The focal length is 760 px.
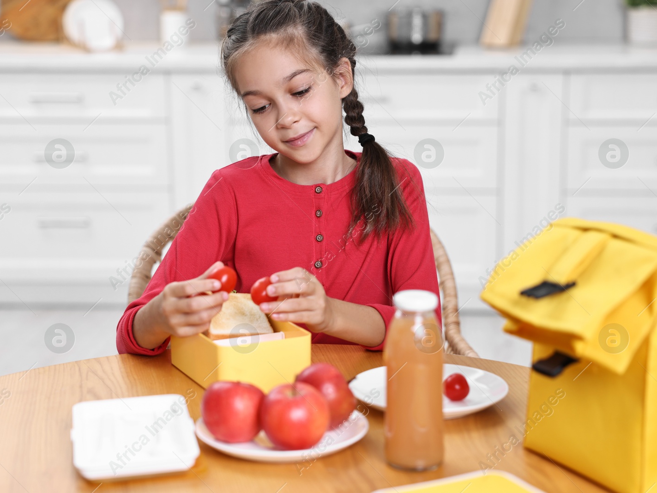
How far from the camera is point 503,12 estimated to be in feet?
9.66

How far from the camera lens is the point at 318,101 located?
4.08ft

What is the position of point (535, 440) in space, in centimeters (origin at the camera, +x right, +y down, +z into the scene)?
(21, 20, 76)

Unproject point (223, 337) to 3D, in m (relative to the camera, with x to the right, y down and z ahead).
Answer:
(-0.13, 0.11, 0.95)

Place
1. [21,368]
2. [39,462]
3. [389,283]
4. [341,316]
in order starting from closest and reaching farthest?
[39,462]
[341,316]
[389,283]
[21,368]

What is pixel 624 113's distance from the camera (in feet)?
8.59

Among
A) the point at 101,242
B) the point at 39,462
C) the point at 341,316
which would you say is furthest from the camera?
the point at 101,242

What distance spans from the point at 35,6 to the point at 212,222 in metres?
2.29

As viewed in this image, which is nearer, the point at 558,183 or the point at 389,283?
the point at 389,283

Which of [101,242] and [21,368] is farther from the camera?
[101,242]

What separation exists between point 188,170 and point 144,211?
23 centimetres

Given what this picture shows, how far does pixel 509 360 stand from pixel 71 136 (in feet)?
5.69

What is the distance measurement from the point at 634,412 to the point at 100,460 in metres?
0.50

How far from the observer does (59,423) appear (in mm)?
859

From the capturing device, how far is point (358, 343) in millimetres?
1121

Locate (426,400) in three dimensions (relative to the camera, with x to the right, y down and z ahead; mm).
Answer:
(92, 144, 709)

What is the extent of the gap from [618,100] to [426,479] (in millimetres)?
2230

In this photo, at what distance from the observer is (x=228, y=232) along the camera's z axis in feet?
4.43

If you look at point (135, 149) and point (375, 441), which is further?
point (135, 149)

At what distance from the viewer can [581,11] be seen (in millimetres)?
3117

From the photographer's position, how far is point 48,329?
2.76 metres

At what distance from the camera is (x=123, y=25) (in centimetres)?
323

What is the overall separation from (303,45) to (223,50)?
15 cm
